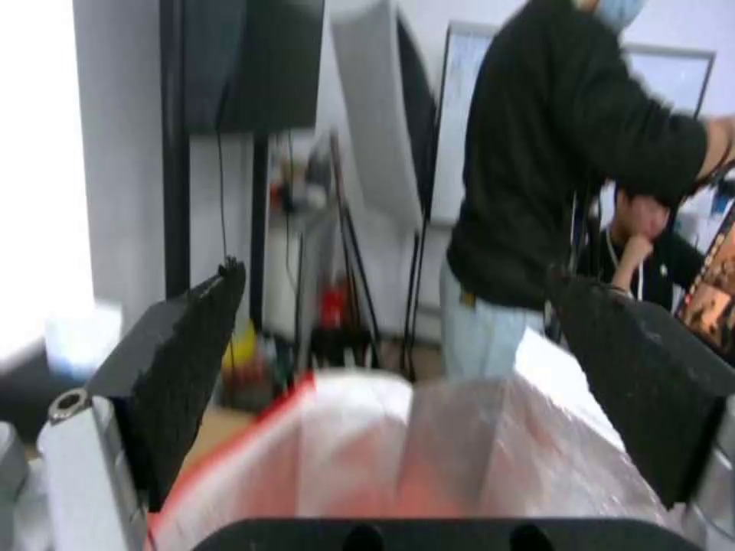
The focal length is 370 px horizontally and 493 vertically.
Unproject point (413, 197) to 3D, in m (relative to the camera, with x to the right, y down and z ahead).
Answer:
(0.191, -0.254, 1.573)

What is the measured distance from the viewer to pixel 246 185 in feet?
4.083

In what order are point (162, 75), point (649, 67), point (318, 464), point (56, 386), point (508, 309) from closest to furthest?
point (318, 464) → point (56, 386) → point (162, 75) → point (508, 309) → point (649, 67)

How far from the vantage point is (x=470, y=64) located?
2.297 metres

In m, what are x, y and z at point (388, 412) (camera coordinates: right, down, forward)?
(0.017, 0.088, 0.324)

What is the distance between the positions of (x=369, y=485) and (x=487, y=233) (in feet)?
2.281

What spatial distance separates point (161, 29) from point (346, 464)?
2.358ft

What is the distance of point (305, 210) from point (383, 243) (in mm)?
964

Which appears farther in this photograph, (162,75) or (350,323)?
(350,323)

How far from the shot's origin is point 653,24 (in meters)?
2.084

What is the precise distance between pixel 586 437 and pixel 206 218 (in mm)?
965

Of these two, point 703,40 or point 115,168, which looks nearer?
point 115,168

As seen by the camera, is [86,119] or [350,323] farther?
[350,323]

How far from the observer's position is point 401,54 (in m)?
1.368

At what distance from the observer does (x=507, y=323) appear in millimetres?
937

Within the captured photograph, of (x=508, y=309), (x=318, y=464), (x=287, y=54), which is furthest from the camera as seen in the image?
(x=287, y=54)

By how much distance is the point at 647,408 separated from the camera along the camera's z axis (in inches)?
3.40

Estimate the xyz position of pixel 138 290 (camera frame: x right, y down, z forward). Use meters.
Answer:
(-0.521, 0.022, 0.838)

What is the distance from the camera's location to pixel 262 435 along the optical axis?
27.1 cm

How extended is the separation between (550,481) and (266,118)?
1.013m

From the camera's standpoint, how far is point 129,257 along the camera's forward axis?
2.620 ft

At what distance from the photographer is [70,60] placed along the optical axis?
622mm

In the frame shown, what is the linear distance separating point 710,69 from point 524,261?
2.129 m
